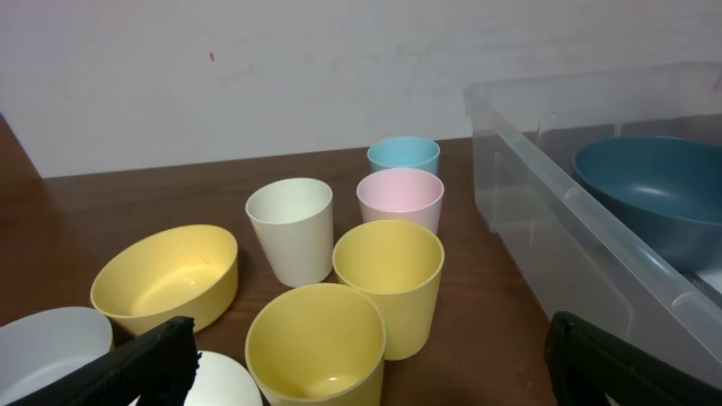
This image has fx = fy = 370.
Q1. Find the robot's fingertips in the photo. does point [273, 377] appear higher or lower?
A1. lower

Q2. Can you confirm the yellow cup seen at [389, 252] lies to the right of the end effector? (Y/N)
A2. Y

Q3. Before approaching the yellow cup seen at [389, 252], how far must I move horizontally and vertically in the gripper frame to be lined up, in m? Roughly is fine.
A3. 0.02 m to the right, 0.09 m down

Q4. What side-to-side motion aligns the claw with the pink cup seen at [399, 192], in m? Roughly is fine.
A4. 0.03 m to the right

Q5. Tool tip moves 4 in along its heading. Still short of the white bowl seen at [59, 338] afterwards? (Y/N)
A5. Y

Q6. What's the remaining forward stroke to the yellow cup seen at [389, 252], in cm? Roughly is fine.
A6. 18 cm

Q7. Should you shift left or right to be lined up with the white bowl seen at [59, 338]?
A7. left

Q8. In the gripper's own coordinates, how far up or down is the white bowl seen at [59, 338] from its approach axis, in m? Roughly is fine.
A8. 0.15 m down

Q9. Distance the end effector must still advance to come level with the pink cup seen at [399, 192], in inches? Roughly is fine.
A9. 10 in

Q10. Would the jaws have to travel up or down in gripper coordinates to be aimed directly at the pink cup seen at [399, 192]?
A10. down

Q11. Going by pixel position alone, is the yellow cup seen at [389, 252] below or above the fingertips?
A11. above

